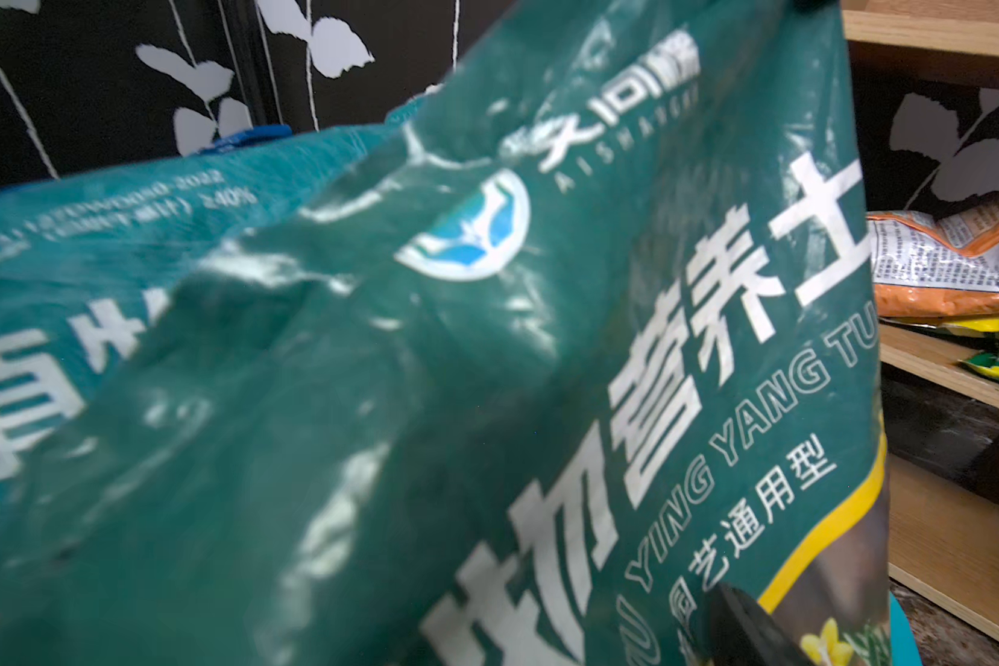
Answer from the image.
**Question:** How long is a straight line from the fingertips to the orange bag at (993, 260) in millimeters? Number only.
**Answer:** 350

